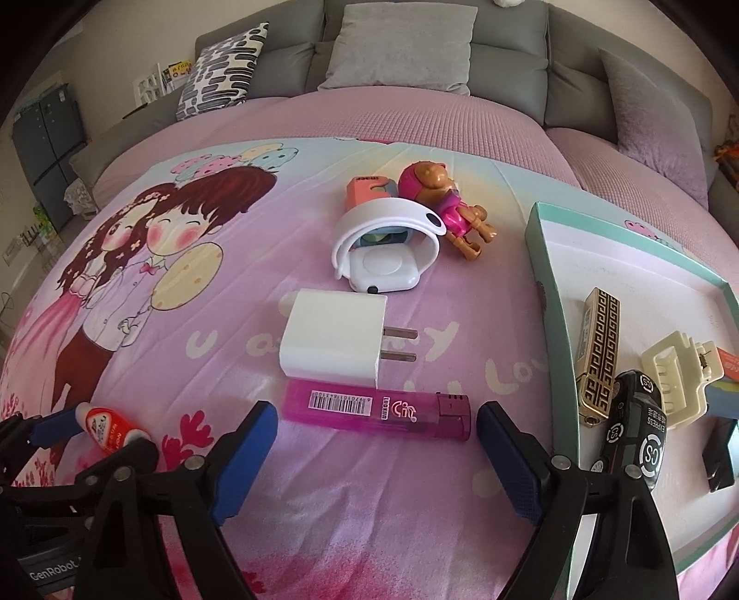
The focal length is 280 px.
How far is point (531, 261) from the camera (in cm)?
16.2
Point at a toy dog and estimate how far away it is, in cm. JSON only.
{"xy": [424, 182], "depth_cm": 15.8}
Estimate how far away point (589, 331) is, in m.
0.12
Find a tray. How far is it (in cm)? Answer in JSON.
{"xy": [594, 255], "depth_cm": 16.4}
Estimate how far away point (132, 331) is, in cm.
14.7
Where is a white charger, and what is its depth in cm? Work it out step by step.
Position in the image: (335, 332)
Edges: (344, 383), (355, 293)
Apparent span = √((355 - 344)² + (383 - 293)²) = 91 px
Physical span ≈ 4.0 cm
Depth = focal length × physical span / apparent span = 280 × 4.0 / 91 = 12.3 cm
